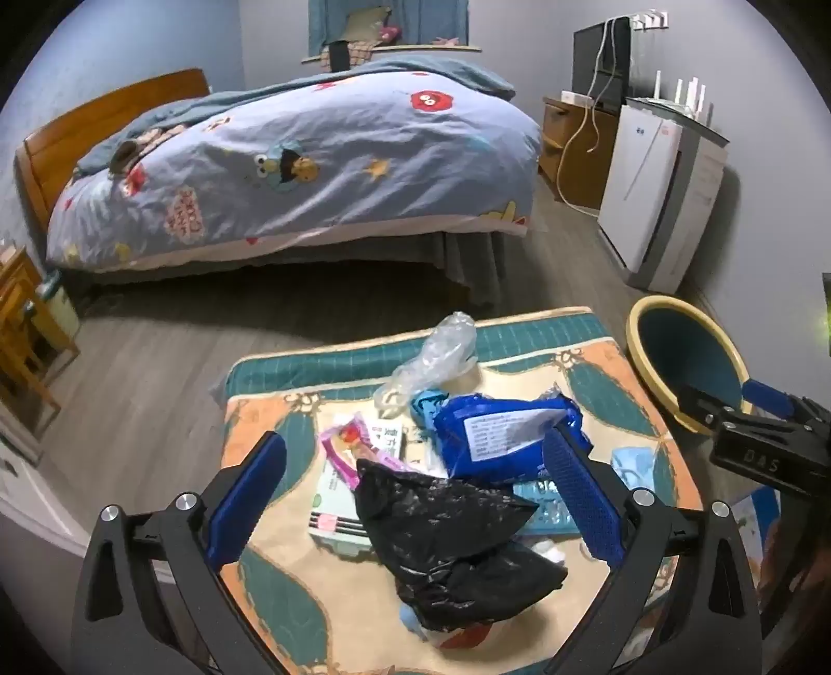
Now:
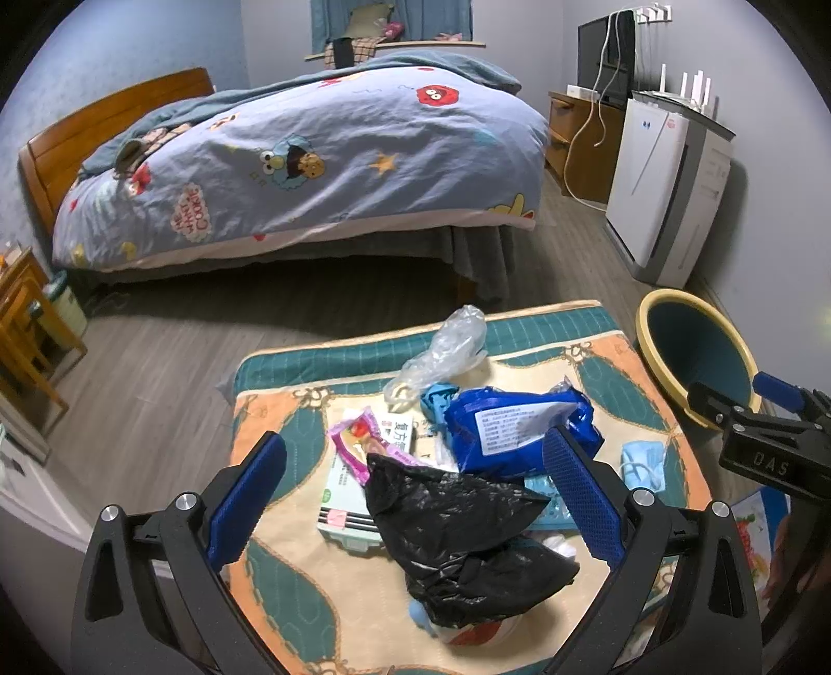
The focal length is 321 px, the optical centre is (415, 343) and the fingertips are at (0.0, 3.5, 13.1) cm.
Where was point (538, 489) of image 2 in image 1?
[527, 495]
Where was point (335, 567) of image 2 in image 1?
[327, 571]
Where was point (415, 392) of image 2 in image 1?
[405, 398]
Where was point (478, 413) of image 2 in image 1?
[467, 420]
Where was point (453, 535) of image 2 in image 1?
[442, 540]
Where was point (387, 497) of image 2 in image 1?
[376, 503]
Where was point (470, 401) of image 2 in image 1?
[460, 408]
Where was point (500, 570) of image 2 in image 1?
[489, 575]
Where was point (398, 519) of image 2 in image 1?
[388, 524]
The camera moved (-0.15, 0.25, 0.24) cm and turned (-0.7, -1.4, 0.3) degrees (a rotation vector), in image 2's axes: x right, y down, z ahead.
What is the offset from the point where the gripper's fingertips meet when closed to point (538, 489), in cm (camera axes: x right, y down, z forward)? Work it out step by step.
In image 1: (527, 495)
Lens distortion: too large to triangulate
Estimated depth ≈ 23.4 cm
Right of the camera ≈ 10.3 cm
Down from the camera ≈ 12.2 cm
From the fingertips = (right, down, depth) − fingertips = (10.3, 12.2, 23.4) − (0.0, 3.5, 13.1) = (10.3, 8.7, 10.3) cm
Is that point where the fingertips would close? no
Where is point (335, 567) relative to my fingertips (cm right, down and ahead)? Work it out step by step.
In image 1: (327, 571)
Lens distortion: too large to triangulate
Estimated depth ≈ 22.3 cm
Right of the camera ≈ -7.0 cm
Down from the camera ≈ 19.6 cm
From the fingertips = (right, down, depth) − fingertips = (-7.0, 19.6, 22.3) − (0.0, 3.5, 13.1) = (-7.0, 16.1, 9.2) cm
Is that point where the fingertips would close? no
